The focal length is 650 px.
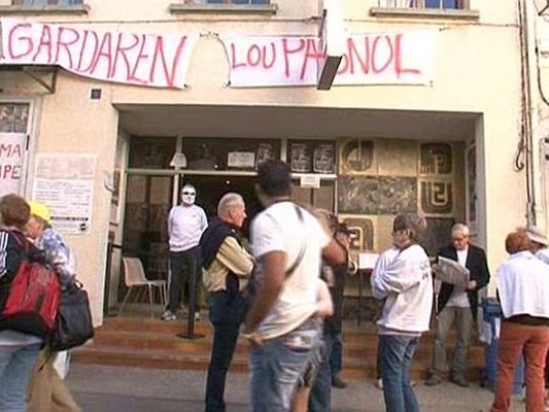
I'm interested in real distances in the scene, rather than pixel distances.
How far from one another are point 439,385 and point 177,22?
18.3 ft

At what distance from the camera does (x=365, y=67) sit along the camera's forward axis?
328 inches

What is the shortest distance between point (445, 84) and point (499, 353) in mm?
4113

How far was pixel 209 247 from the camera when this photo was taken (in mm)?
4975

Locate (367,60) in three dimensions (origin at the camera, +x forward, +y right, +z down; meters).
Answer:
(8.36, 1.20, -1.88)

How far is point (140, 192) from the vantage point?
10.0 meters

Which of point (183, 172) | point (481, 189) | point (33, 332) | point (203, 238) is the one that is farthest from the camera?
point (183, 172)

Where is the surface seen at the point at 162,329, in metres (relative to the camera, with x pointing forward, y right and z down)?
(8.15, -1.42, 1.55)

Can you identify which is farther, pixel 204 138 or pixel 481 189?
pixel 204 138

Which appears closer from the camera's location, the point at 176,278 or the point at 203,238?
the point at 203,238

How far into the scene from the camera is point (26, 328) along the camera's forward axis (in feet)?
12.2

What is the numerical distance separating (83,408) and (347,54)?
5309 mm

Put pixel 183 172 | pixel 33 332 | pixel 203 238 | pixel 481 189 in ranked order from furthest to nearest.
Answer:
1. pixel 183 172
2. pixel 481 189
3. pixel 203 238
4. pixel 33 332

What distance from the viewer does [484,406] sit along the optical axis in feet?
20.6

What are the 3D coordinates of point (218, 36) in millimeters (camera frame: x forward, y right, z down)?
(8515, -734, -2234)

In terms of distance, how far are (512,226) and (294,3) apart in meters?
4.02

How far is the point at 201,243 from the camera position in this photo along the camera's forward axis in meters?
5.10

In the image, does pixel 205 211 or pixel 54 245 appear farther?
pixel 205 211

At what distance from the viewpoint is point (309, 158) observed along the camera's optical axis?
995 cm

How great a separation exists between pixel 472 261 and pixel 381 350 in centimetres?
290

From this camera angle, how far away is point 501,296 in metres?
5.27

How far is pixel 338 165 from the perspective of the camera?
9872mm

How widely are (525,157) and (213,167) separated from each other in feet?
14.7
